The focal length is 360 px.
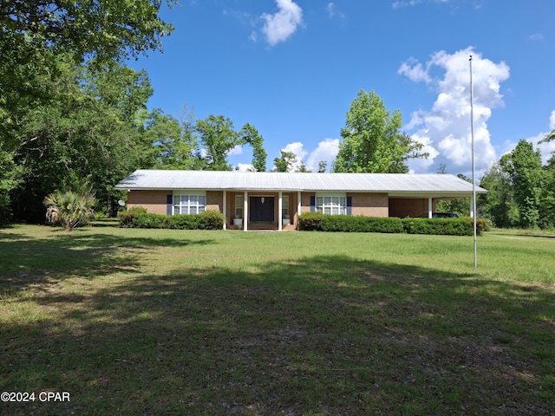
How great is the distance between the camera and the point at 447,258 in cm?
1091

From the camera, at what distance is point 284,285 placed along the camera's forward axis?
6820 mm

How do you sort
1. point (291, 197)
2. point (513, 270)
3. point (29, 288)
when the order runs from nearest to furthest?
point (29, 288) → point (513, 270) → point (291, 197)

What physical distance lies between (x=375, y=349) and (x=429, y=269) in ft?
18.5

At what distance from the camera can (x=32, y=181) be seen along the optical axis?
25.4m

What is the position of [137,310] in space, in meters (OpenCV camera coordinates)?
(-1.97, 1.44, 5.10)

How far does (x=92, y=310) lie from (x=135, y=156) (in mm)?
23871

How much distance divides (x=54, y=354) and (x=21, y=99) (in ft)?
24.4

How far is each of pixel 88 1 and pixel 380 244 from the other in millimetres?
12199

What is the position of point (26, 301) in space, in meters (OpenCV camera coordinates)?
(-3.80, 1.41, 5.49)

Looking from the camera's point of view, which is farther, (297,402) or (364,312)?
(364,312)

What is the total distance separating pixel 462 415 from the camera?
2.68 m

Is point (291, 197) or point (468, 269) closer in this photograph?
point (468, 269)

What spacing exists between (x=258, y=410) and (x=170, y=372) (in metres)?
0.99

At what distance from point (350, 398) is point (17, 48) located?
9.05 m

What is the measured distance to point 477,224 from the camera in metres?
23.4

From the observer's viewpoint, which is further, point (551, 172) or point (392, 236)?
point (551, 172)

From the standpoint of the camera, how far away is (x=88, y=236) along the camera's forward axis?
53.5ft

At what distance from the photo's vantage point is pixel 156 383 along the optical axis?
3.04m

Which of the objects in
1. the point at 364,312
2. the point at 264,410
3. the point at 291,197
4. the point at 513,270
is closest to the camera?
the point at 264,410

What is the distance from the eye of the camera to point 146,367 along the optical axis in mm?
3340

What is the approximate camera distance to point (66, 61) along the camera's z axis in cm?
2003

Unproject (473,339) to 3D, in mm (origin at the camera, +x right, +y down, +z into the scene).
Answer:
(2307, 1543, 4266)
